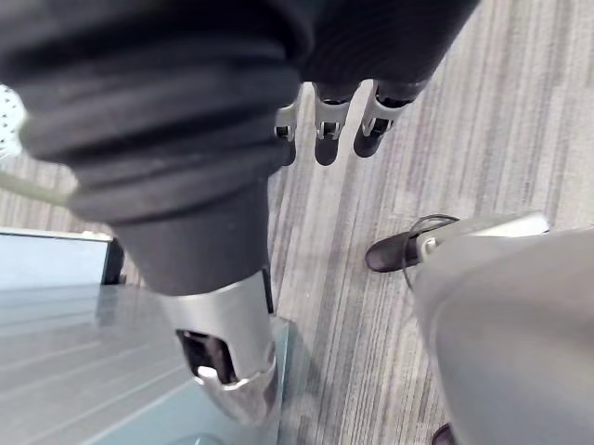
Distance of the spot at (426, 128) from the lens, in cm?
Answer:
Somewhere near 56.7cm.
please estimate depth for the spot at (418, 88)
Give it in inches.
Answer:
Somewhere near 4.3in.
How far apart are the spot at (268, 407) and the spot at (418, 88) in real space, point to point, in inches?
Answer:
Looks like 4.9in.
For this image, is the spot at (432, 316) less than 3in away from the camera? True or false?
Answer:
False
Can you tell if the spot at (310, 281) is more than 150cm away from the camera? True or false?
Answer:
False
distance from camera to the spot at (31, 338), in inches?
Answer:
It's 12.8in away.
